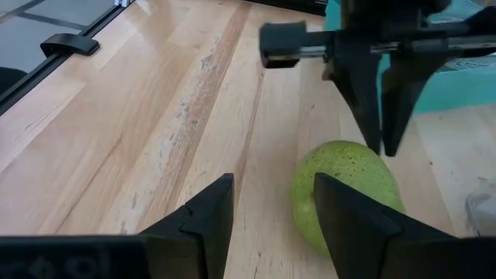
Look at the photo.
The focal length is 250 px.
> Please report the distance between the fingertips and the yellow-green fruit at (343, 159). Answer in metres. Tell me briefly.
The straight-line distance between the gripper tips and the yellow-green fruit at (343, 159) is 0.077 metres.
